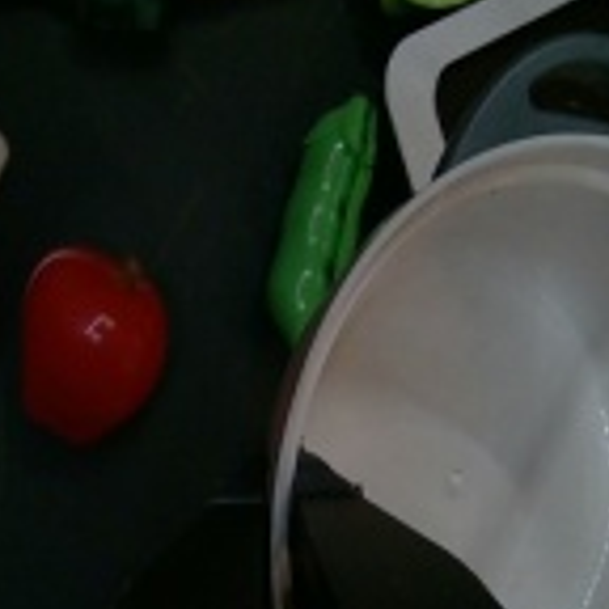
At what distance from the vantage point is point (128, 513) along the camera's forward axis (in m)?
0.262

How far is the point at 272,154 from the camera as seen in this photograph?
29.9 centimetres

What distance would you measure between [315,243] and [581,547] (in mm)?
139

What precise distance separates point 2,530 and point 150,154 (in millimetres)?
131

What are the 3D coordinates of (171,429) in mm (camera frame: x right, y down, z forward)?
(-56, 39, 272)

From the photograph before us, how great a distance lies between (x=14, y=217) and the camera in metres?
0.259

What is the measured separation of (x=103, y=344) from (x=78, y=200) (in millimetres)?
67

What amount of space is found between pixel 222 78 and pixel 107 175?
0.199 ft

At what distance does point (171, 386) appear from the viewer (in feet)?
0.899

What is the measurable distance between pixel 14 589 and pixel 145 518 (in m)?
0.055

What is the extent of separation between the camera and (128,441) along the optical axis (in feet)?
0.869

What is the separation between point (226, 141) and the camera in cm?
29.4

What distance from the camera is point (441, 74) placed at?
0.303 metres

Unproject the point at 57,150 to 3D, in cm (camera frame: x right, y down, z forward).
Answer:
(-10.2, -4.8, 26.8)

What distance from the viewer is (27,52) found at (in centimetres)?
27.0

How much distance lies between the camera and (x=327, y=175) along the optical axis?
276 mm

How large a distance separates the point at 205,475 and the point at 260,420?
30mm

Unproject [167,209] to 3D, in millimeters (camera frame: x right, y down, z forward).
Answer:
(-59, -30, 282)
